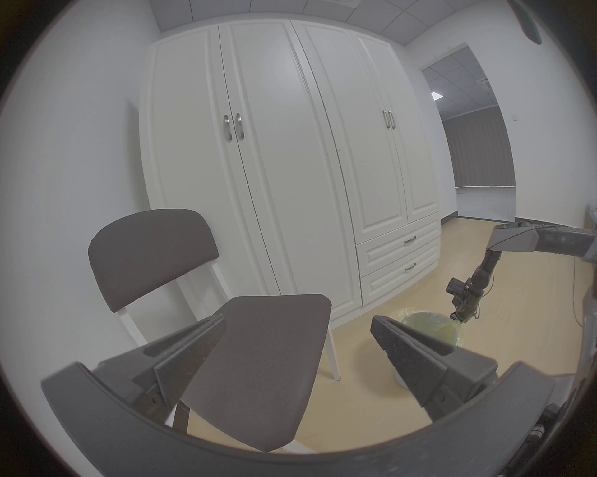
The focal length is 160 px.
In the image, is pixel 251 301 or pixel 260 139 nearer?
pixel 251 301

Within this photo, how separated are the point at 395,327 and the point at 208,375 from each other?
1.203ft

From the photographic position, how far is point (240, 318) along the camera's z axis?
41.7cm

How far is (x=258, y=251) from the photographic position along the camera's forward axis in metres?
0.627

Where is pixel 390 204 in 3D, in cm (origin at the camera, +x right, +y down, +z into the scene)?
(48.6, -18.6, 77.2)

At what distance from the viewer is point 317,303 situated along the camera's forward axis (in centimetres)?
41.3

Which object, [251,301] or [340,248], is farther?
[340,248]

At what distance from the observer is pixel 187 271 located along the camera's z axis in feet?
1.395

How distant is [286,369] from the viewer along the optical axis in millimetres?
240

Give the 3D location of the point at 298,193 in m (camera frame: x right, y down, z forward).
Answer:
(0.002, -0.183, 0.632)

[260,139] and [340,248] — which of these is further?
[340,248]

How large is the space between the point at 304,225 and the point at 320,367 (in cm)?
64.1

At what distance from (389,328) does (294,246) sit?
0.595 meters

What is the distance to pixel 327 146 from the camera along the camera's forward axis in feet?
2.066

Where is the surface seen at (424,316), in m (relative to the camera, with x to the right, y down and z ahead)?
(0.468, 0.287, 0.463)

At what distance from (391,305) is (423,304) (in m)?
0.197

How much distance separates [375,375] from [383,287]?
0.493m

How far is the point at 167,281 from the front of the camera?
0.364 m

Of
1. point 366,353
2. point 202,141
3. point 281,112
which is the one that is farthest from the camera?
point 366,353

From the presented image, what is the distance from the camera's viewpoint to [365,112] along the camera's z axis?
649mm

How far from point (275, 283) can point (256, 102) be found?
75.9cm

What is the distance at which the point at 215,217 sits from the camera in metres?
0.559

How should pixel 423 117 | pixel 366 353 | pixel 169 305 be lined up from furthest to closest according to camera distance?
pixel 423 117
pixel 169 305
pixel 366 353
